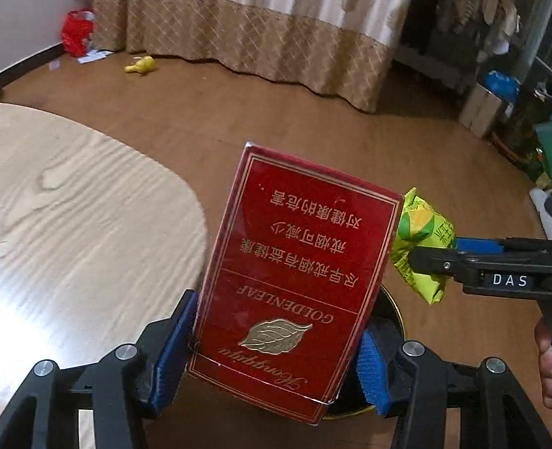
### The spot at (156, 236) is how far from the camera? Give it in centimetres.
17.5

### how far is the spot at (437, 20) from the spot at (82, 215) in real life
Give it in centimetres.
244.9

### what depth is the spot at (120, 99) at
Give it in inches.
44.3

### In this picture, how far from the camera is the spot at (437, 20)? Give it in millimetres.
1568

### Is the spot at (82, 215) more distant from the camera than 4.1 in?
yes

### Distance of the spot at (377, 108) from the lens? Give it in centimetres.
161.4

